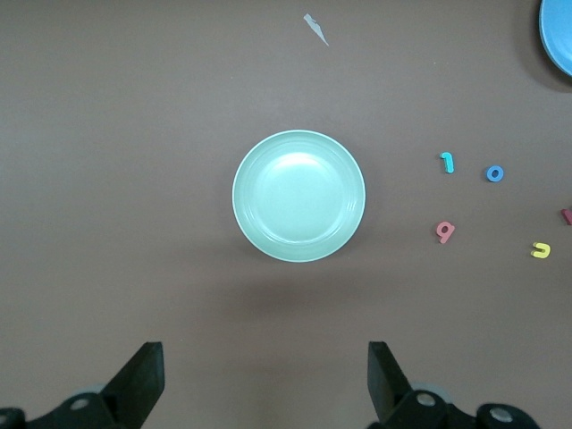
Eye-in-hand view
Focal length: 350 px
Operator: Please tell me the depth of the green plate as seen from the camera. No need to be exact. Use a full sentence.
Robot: Measured from the camera, the green plate is 533 mm away.
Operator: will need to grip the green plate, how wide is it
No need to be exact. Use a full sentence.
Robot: The real-world width of the green plate is close to 197 mm.
